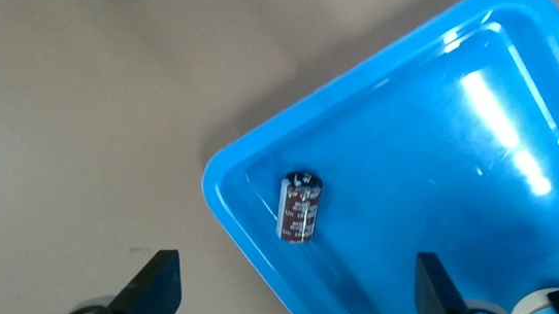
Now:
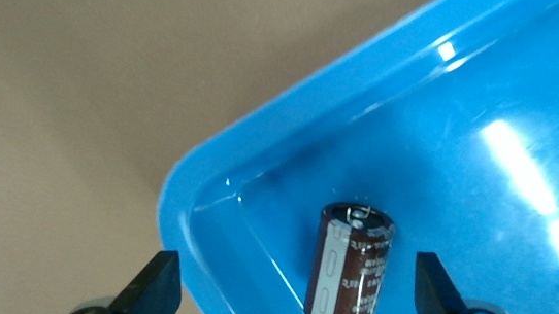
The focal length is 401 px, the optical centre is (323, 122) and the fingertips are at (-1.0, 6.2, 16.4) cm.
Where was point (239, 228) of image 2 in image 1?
[246, 189]
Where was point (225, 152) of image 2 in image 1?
[238, 153]
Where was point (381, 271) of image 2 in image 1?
[313, 208]
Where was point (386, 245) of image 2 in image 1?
[313, 196]
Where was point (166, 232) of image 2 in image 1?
[208, 194]
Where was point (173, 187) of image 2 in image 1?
[210, 171]
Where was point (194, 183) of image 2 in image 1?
[221, 169]
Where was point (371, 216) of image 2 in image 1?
[309, 178]
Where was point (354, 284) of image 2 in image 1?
[290, 213]
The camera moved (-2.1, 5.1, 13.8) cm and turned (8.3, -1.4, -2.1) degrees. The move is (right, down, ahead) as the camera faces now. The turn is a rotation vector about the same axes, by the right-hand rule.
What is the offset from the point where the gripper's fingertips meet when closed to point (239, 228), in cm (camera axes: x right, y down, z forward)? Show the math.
Match in image 1: (246, 189)
Lens distortion: small
With the camera's turn undone = (246, 189) rotated by (-8.3, 1.4, 2.1) degrees = (250, 247)
Parallax in y = 247 - 228 = 19 px
Pixels from centre = 247 - 122 = 125 px
Depth = (focal length * move down - pixels from centre * move ahead) / parallax = (401 * 5.1 - 125 * 13.8) / 19 = (2045.1 - 1725) / 19 = 320.1 / 19 = 16.8 cm
Right of the camera = (x - centre x) * depth / focal length = (239 - 323) * 16.8 / 401 = -3.5 cm
Down from the camera = (y - centre y) * depth / focal length = (228 - 122) * 16.8 / 401 = 4.4 cm
From the fingertips = (right, down, depth) - fingertips = (-3.5, 4.4, 16.8) - (-1.0, 6.2, 16.4) = (-2.5, -1.8, 0.4) cm
Between the fingers? maybe
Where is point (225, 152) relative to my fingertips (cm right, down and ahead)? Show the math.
Match in image 1: (238, 153)
Lens distortion: small
With the camera's turn undone = (238, 153) rotated by (-8.3, 1.4, 2.1) degrees = (244, 209)
Parallax in y = 209 - 152 = 57 px
Pixels from centre = 209 - 122 = 87 px
Depth = (focal length * move down - pixels from centre * move ahead) / parallax = (401 * 5.1 - 87 * 13.8) / 57 = (2045.1 - 1200.6) / 57 = 844.5 / 57 = 14.8 cm
Right of the camera = (x - centre x) * depth / focal length = (225 - 323) * 14.8 / 401 = -3.6 cm
Down from the camera = (y - centre y) * depth / focal length = (152 - 122) * 14.8 / 401 = 1.1 cm
From the fingertips = (right, down, depth) - fingertips = (-3.6, 1.1, 14.8) - (-1.0, 6.2, 16.4) = (-2.6, -5.1, -1.6) cm
Between the fingers? no
